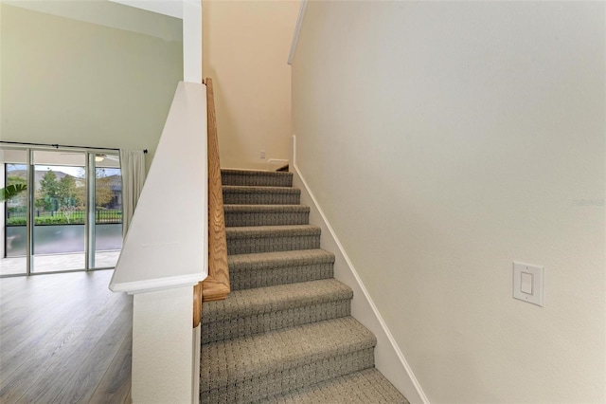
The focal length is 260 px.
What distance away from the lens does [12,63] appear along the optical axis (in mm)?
4227

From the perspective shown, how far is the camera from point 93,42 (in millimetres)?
4535

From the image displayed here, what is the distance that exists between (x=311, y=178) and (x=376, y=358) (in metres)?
1.41

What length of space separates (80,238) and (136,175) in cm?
150

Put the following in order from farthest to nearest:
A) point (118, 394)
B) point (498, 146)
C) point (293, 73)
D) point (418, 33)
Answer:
point (293, 73), point (118, 394), point (418, 33), point (498, 146)

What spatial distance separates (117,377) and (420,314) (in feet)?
6.59

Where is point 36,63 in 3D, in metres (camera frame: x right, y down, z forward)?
(-4.39, -2.29, 4.33)

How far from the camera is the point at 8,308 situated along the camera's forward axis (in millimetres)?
2965

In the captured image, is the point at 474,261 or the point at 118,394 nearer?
the point at 474,261

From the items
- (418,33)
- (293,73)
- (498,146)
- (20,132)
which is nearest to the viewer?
(498,146)

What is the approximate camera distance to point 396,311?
4.21 ft

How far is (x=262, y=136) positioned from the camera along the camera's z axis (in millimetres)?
3836

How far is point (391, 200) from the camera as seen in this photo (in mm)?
1321

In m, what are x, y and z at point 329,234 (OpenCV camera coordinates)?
(0.20, 0.24, 1.91)

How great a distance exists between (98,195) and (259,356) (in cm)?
500

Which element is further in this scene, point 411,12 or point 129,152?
point 129,152

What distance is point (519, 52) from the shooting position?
2.60ft

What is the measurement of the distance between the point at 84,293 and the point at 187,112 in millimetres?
3619

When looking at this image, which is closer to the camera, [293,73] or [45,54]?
[293,73]

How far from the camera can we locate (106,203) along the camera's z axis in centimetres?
476

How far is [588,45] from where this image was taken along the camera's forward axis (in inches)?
25.6

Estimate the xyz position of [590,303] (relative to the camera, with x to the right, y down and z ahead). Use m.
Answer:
(0.71, 0.25, 0.65)

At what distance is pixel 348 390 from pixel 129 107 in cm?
548
